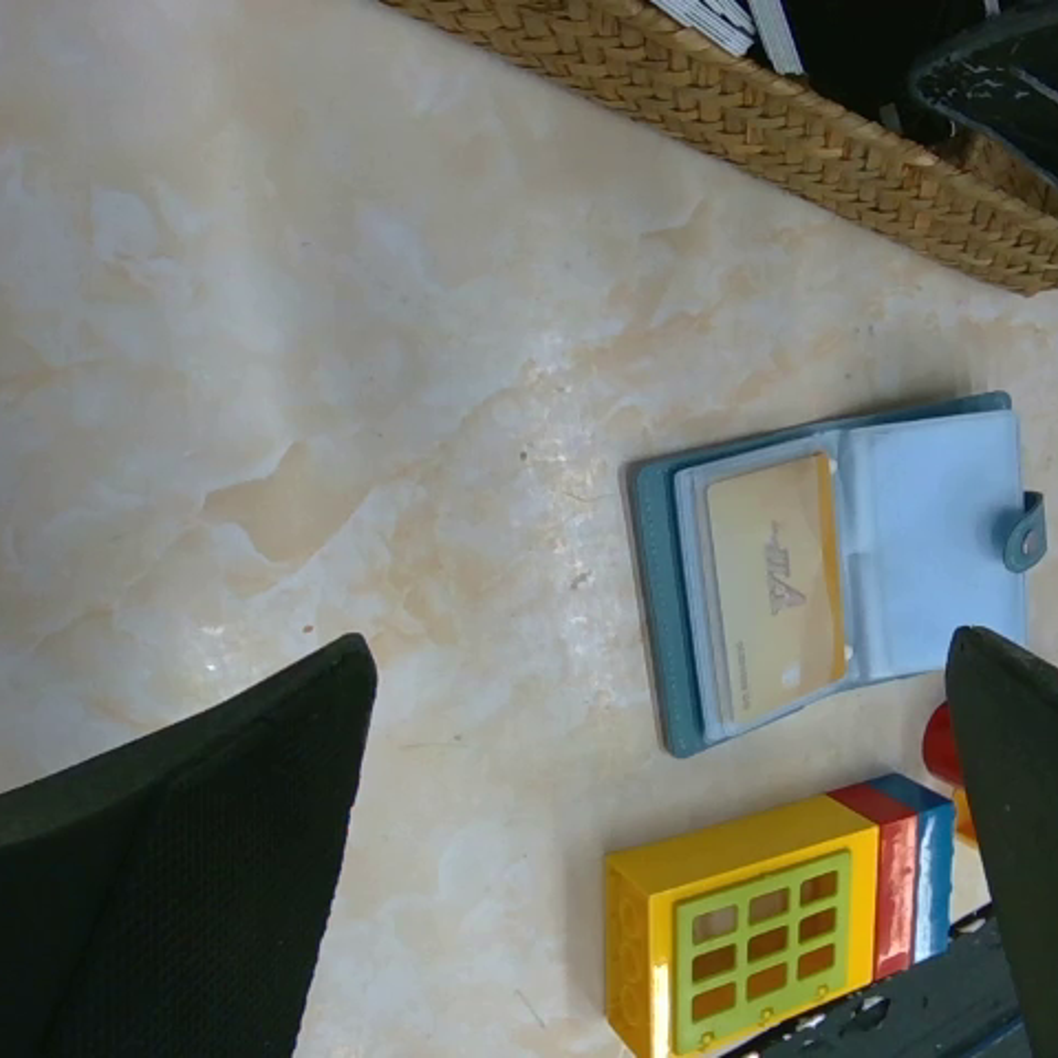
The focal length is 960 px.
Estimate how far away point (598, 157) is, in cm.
29.0
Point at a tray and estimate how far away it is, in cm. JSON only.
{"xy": [862, 195], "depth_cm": 30.8}
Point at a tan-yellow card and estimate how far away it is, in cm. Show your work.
Position in the image: (774, 563)
Edge pixels: (767, 468), (789, 701)
Size in the image = √((789 − 767)² + (701 − 468)²) = 234 px
Physical size ≈ 8.4 cm
Depth = focal length × physical size ÷ size in the image = 960 × 8.4 ÷ 234 = 34.5 cm
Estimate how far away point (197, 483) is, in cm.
24.7
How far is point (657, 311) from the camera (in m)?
0.31
